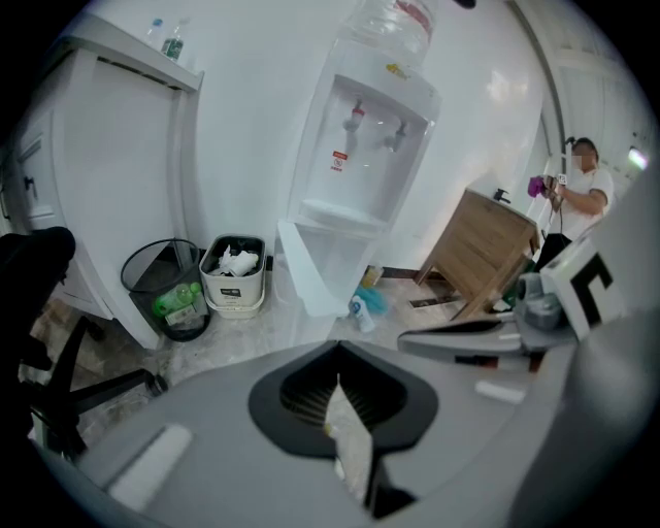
Can the camera see the dispenser right now? Reply YES or NO. Answer: YES
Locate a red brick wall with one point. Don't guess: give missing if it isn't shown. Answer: missing
Figure out whether point (456, 243) or point (462, 339) is nearer the camera. Answer: point (462, 339)
Where along the depth axis is the door at (304, 273), counting from the camera in cm? Leave out the unit. Don't guess: give missing if it isn't shown. Answer: 22.7
